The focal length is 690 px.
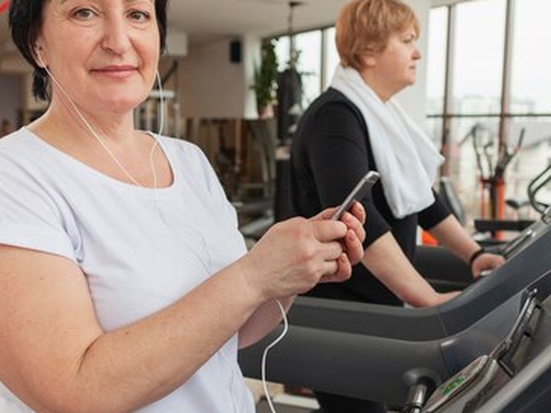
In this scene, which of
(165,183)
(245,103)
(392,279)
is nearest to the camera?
(165,183)

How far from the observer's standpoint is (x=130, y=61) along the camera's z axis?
2.83 ft

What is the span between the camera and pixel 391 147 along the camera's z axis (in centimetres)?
168

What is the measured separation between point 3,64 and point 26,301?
15265 mm

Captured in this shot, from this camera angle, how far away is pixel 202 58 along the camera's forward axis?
12688 millimetres

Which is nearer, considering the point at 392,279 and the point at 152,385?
the point at 152,385

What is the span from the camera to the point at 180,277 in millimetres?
826

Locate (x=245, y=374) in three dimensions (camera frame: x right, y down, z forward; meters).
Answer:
(-0.06, 0.35, 1.44)

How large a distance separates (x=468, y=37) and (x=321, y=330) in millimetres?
7663

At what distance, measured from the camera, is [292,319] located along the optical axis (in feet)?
4.39

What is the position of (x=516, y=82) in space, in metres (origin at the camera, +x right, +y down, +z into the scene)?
(2.71, -1.39, 7.70)

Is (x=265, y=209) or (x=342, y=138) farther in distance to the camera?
(x=265, y=209)

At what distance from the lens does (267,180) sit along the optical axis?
8.58m

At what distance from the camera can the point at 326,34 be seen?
33.5ft

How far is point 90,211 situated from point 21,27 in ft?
0.88

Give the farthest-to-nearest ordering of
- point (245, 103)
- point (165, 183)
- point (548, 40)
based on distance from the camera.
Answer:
1. point (245, 103)
2. point (548, 40)
3. point (165, 183)

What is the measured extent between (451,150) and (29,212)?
8.28m

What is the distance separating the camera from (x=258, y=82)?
425 inches

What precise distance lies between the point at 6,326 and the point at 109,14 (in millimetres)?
398

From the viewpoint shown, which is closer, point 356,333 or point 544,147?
point 356,333

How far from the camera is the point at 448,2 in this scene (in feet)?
25.0

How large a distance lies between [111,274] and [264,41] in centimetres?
1106

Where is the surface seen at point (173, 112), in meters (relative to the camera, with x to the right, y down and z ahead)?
(-1.77, -1.62, 11.91)
